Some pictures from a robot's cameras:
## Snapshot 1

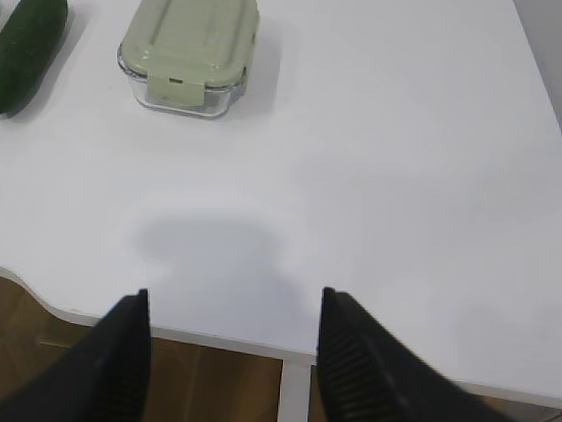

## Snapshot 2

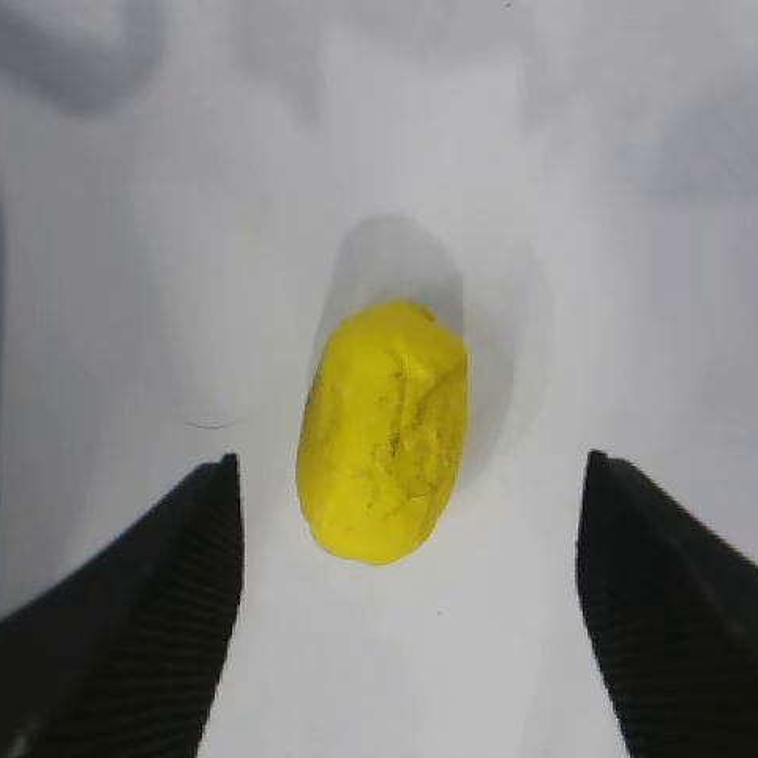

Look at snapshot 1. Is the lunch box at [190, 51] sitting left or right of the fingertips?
It's left for the lunch box at [190, 51].

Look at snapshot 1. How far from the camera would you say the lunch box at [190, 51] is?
The lunch box at [190, 51] sits about 40.5 centimetres away.

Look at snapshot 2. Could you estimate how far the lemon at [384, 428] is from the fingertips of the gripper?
Around 6.8 centimetres, I'd say.

